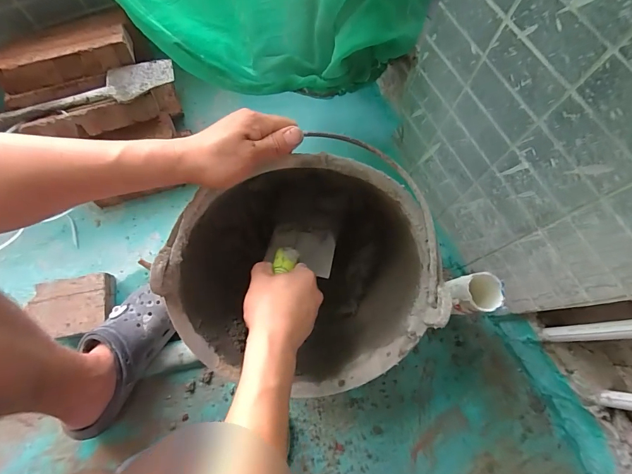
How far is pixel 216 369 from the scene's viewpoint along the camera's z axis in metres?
0.450

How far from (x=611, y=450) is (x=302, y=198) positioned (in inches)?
22.39

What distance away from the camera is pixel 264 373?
1.038 feet

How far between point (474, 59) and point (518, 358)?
0.509 m

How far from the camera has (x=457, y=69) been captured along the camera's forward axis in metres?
0.459

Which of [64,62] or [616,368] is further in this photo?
[64,62]

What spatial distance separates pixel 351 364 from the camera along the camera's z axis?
482 mm

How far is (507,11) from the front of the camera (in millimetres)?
358

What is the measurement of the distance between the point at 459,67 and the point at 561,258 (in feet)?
0.887

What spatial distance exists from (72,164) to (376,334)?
0.402 meters

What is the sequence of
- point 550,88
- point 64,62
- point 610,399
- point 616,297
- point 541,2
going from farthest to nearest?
point 64,62 > point 610,399 > point 616,297 > point 550,88 > point 541,2

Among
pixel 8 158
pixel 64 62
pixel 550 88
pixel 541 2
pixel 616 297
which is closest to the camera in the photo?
pixel 8 158

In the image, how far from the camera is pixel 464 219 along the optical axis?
59.9 centimetres

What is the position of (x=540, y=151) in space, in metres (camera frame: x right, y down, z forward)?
(0.252, -0.098, 0.402)

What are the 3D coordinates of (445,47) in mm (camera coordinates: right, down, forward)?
(172, -254, 464)

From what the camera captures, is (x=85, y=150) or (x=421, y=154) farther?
(x=421, y=154)

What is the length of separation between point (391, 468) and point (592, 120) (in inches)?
22.20

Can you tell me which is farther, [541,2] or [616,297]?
[616,297]

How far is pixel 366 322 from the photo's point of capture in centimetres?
52.3

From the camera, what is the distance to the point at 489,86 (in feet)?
1.394

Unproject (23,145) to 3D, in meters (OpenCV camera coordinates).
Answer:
(-0.246, -0.077, 0.282)

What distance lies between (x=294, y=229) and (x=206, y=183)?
20.4cm

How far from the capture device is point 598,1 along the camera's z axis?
0.282m
